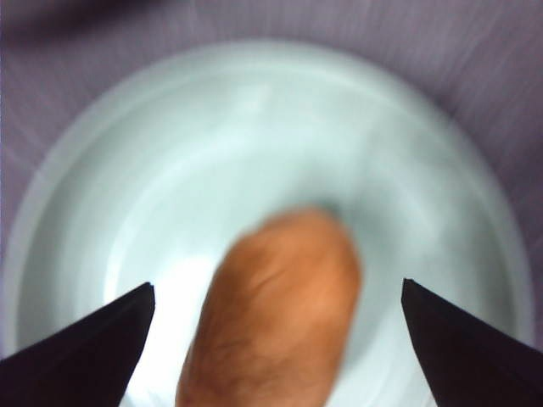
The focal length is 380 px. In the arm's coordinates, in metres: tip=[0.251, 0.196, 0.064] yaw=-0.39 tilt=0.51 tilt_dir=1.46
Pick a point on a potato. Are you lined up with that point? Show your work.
Potato: pixel (274, 318)
Where the gripper would land: (281, 294)
Offset right in the picture ≈ 0.001 m
Offset up in the picture ≈ -0.004 m
Picture right, in the arm's axes = (cos(yaw), sin(yaw)) = (cos(-0.39), sin(-0.39)) = (0.925, -0.380)
Picture up, in the arm's axes = (-sin(yaw), cos(yaw)) = (0.380, 0.925)
Move = offset right × picture right + offset up × picture up = 0.001 × (0.925, -0.380) + (-0.004) × (0.380, 0.925) = (-0.001, -0.004) m
Goal = tip + move = (0.251, 0.196) + (-0.001, -0.004) = (0.250, 0.192) m
Distance to move = √((-0.001)² + (-0.004)²) = 0.004 m
Lined up (within 0.02 m)? 0.004 < 0.02, so yes
